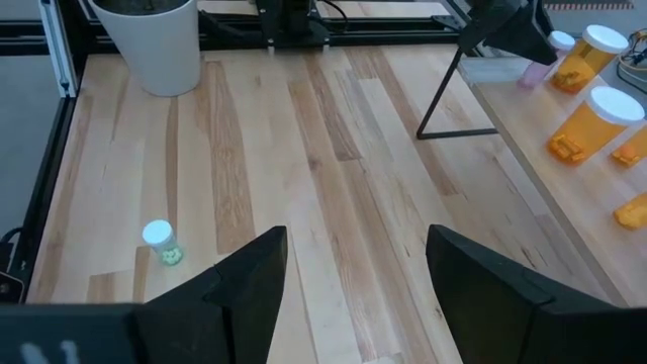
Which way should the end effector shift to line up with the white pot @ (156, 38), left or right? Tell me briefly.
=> Left.
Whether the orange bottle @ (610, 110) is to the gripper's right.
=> yep
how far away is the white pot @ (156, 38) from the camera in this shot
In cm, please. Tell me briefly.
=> Close to 42.5 cm.
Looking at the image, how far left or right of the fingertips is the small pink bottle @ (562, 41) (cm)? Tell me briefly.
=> It comes to 24.4 cm to the right.
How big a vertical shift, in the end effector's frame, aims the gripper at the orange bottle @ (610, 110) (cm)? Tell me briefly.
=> The orange bottle @ (610, 110) is 1.7 cm up.
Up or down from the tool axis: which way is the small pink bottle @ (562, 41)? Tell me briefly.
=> The gripper should go up.
